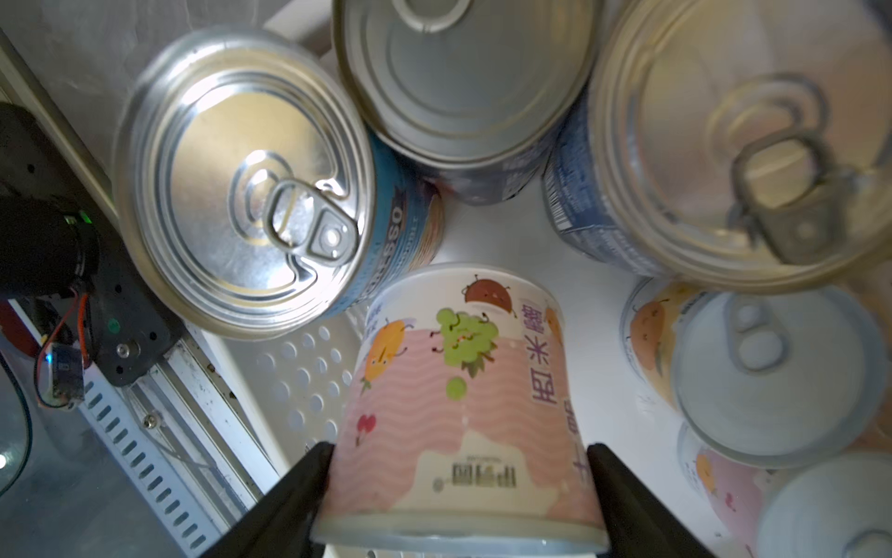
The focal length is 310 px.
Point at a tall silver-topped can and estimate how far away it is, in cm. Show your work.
Location: (466, 76)
Opposite edges: (357, 102), (572, 102)
Apparent size = 572 - 357 = 215 px
Actual size ~ 6.3 cm
Distance = focal length * actual size / apparent size = 310 * 6.3 / 215 = 9.1 cm
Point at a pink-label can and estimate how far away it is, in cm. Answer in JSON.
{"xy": [460, 471], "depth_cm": 6.4}
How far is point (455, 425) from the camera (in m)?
0.07
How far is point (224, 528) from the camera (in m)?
0.24
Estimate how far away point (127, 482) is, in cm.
25.3
